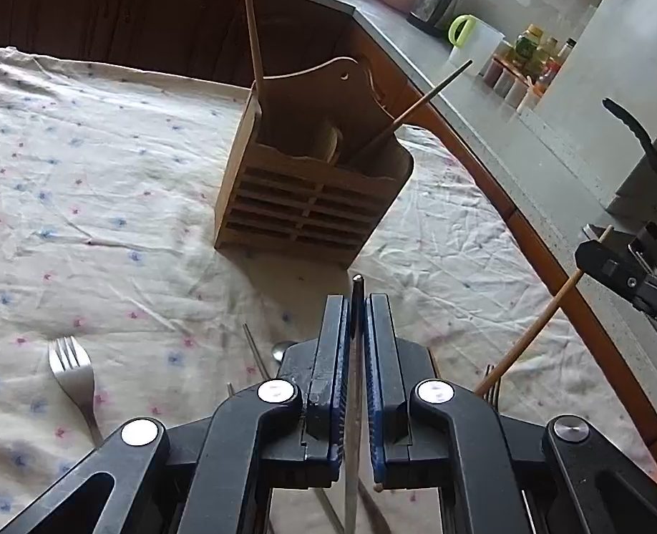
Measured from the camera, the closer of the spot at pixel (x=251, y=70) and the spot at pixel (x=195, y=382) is the spot at pixel (x=195, y=382).
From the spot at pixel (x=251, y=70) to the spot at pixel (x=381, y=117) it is 108.7 cm.
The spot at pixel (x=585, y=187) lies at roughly 87.6 cm from the camera.
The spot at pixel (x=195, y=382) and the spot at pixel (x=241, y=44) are 122.9 cm apart.
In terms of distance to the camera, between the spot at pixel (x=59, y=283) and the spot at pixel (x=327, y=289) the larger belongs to the spot at pixel (x=327, y=289).
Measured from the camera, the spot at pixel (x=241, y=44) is 124.2 cm away.
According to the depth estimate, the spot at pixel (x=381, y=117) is 39.7 cm from the camera.
